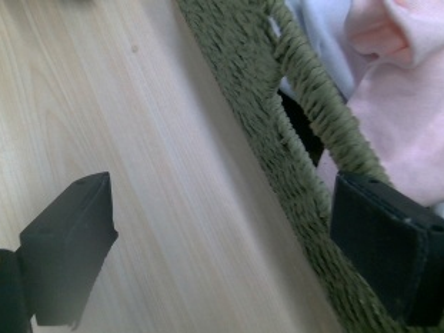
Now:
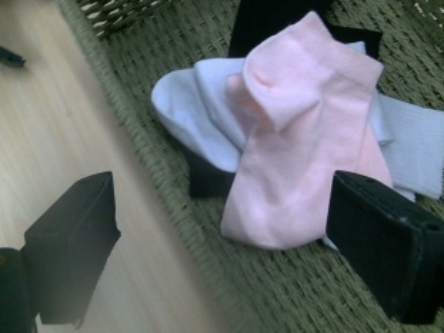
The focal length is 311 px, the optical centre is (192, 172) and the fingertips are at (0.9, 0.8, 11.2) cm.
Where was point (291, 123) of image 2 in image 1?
[426, 59]
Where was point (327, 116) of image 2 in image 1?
out of view
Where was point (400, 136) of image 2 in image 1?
out of view
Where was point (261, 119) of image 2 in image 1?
[393, 50]
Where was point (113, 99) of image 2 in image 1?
out of view
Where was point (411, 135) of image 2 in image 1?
out of view
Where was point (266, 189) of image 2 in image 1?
[377, 142]
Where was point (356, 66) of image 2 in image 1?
out of view
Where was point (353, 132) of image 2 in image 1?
out of view
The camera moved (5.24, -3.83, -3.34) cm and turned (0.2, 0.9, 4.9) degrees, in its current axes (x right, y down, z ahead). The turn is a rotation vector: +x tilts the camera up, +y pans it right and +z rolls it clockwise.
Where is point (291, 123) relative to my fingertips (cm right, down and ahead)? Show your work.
Match in image 1: (426, 59)
Lens distortion: small
With the camera's turn undone = (426, 59) rotated by (-0.2, -0.9, -4.9) degrees = (408, 42)
Disparity in x = 408 - 291 = 117 px
Pixels from centre = 408 - 192 = 216 px
Depth = (focal length × move right - pixels from centre × move ahead) / disparity = (311 × 5.24 - 216 × (-3.34)) / 117 = (1629.64 - (-721.44)) / 117 = 2351.08 / 117 = 20.1 cm
Right of the camera = (x - centre x) × depth / focal length = (291 - 192) × 20.1 / 311 = 6.4 cm
Down from the camera = (y - centre y) × depth / focal length = (123 - 172) × 20.1 / 311 = -3.2 cm
Offset = (right, down, depth) - fingertips = (6.4, -3.2, 20.1) - (0.9, 0.8, 11.2) = (5.5, -4.0, 8.9) cm
Between the fingers? no
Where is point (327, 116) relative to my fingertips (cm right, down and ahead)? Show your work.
Match in image 1: out of view, so can't triangulate
Estimated depth ≈ 20.8 cm
Right of the camera = (x - centre x) × depth / focal length = (327 - 192) × 20.8 / 311 = 9.0 cm
Down from the camera = (y - centre y) × depth / focal length = (116 - 172) × 20.8 / 311 = -3.7 cm
Offset = (right, down, depth) - fingertips = (9.0, -3.7, 20.8) - (0.9, 0.8, 11.2) = (8.1, -4.5, 9.6) cm
Between the fingers? no
